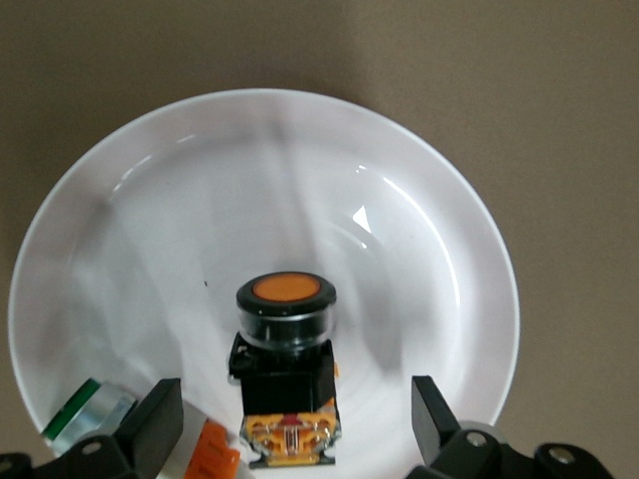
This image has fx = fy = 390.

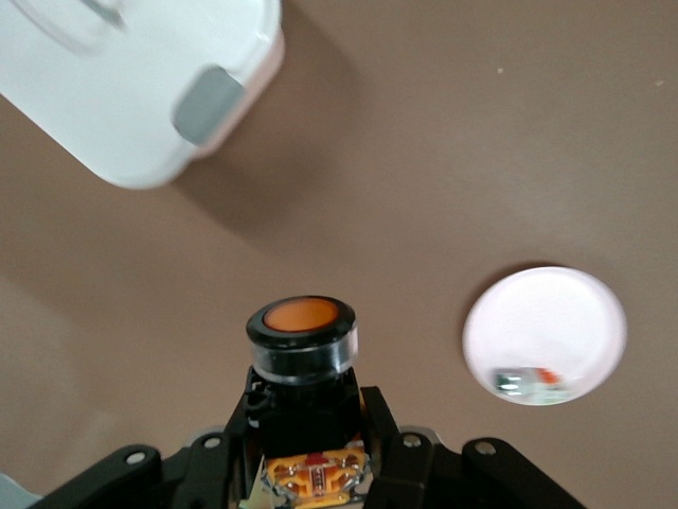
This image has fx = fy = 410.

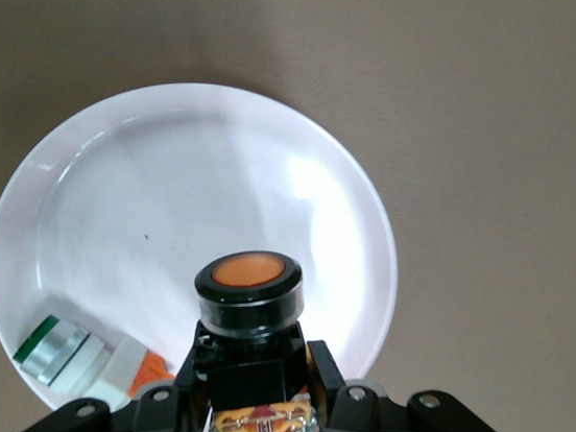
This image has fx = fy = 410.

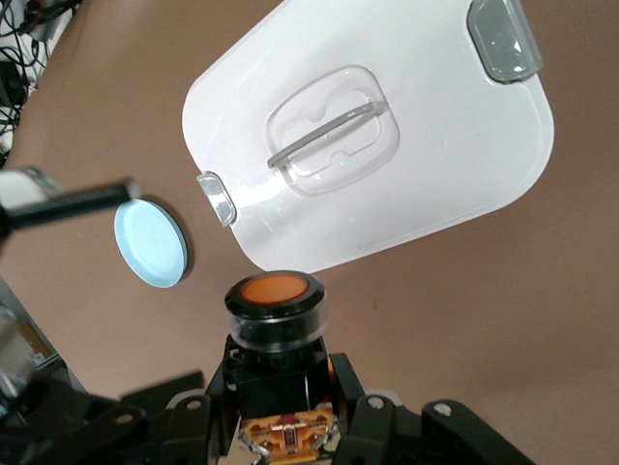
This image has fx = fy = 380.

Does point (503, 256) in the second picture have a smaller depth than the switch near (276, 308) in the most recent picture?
No.

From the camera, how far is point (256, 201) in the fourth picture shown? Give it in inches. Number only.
16

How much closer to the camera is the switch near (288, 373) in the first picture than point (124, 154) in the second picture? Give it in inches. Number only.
9

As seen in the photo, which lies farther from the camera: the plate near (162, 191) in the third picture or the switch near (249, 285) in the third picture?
plate

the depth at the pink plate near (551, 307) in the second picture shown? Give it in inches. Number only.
20

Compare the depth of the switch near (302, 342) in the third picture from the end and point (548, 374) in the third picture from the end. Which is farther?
point (548, 374) in the third picture from the end

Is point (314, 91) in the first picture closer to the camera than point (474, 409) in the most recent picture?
Yes.

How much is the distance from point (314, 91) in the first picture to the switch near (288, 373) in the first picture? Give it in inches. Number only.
4

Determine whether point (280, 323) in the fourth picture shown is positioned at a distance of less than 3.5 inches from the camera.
No.

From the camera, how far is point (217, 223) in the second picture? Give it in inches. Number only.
21

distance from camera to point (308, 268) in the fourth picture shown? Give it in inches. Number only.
16

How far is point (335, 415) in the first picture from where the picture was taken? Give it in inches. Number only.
5

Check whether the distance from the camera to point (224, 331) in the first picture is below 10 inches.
Yes.

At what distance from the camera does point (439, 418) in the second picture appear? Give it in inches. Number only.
22

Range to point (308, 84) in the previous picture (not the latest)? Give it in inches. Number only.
7

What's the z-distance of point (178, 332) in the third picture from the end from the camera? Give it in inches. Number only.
22

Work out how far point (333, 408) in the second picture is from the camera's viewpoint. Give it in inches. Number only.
5

